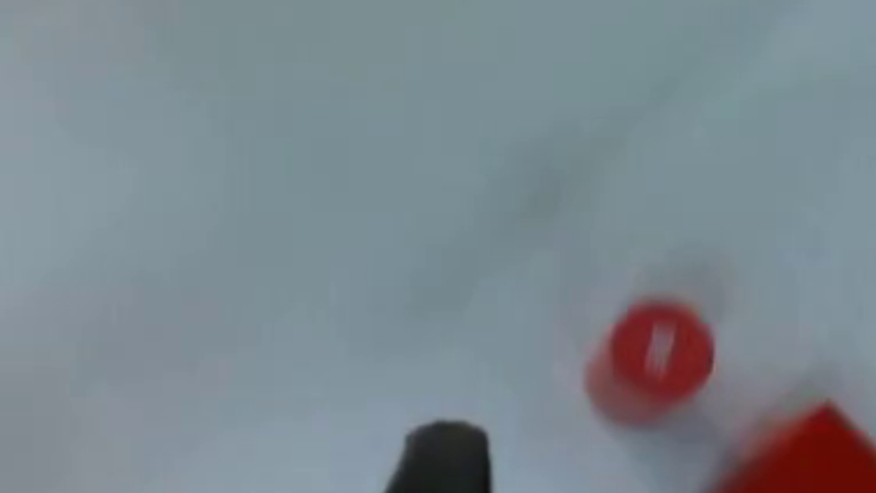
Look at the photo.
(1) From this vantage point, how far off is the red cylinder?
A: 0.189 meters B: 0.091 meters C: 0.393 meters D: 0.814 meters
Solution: C
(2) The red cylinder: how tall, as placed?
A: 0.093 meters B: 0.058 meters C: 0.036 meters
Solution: B
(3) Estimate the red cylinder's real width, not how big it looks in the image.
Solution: 0.028 meters
